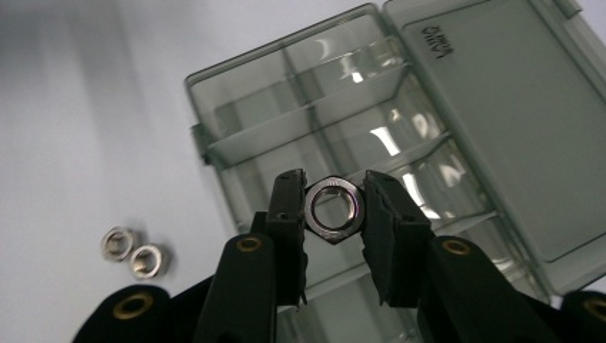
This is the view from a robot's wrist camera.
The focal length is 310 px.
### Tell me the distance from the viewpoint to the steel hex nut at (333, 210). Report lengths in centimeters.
Around 20.3 centimeters

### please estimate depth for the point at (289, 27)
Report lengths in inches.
Around 9.6 inches

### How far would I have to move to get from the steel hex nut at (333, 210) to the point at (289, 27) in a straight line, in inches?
Around 5.8 inches

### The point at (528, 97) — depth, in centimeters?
Around 21.4 centimeters

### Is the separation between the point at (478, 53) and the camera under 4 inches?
No

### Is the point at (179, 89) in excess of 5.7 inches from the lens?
Yes

